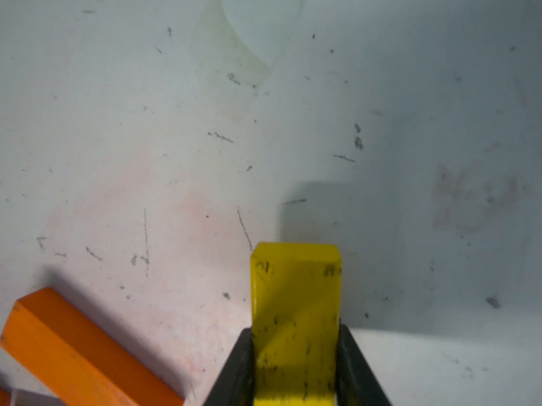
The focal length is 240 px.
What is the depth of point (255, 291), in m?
0.077
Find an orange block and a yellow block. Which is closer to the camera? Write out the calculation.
Orange block: at (52, 339), depth ≈ 11.2 cm
Yellow block: at (296, 270), depth ≈ 7.6 cm
Comparison: 7.6 < 11.2
Answer: yellow block
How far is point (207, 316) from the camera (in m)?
0.113
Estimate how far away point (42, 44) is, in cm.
11.1
